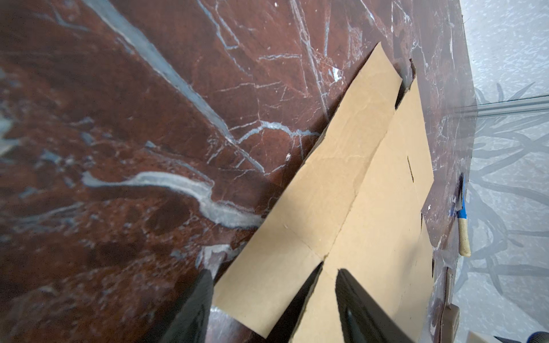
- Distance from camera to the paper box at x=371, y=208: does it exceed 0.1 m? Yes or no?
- Yes
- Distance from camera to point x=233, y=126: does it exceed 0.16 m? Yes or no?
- No
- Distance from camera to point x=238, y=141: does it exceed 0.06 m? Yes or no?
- Yes
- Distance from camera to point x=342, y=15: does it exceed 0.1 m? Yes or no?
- Yes
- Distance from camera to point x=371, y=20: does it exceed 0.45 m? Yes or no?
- No
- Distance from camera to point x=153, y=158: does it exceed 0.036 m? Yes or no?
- Yes
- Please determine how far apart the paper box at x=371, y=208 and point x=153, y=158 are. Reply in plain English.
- The paper box at x=371, y=208 and point x=153, y=158 are 0.181 m apart.
